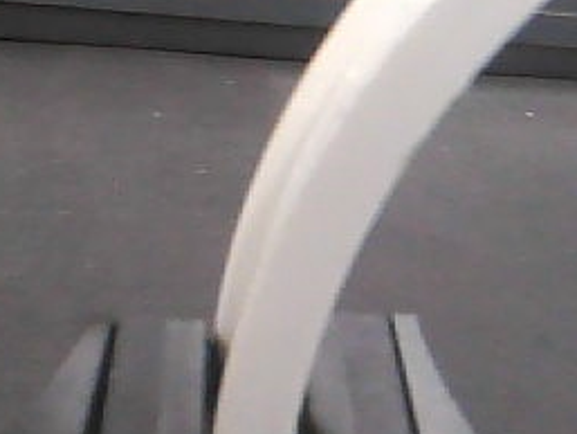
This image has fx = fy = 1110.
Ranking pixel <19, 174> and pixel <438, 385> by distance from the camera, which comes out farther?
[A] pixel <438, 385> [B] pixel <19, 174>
B
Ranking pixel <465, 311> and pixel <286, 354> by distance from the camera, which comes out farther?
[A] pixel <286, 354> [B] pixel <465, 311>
B
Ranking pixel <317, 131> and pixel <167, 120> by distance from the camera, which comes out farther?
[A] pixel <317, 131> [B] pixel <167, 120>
B
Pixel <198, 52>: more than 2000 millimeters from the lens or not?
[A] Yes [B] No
B
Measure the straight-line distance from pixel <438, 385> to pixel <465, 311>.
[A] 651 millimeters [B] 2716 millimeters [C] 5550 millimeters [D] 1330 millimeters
A
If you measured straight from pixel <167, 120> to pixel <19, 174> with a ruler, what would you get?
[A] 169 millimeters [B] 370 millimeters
A
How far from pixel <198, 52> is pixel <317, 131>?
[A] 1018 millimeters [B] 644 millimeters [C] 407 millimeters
A
